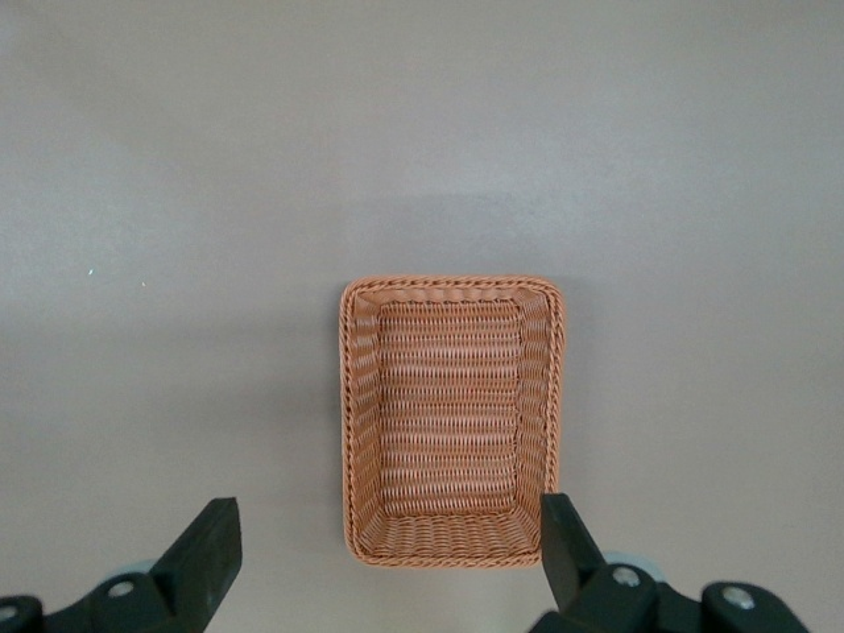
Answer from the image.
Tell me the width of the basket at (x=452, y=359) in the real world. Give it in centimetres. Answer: 23.7 centimeters
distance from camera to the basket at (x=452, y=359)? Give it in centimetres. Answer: 60.4 centimeters
